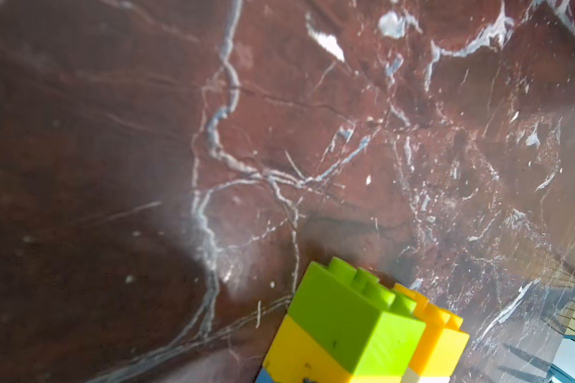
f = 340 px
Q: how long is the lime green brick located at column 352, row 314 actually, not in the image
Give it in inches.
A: 1.7 inches
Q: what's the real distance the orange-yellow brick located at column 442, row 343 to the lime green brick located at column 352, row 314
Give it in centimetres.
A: 5.4 centimetres
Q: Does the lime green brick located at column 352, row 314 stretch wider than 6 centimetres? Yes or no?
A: no
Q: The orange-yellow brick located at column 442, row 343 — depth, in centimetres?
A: 13.1 centimetres
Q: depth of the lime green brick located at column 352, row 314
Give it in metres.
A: 0.101 metres
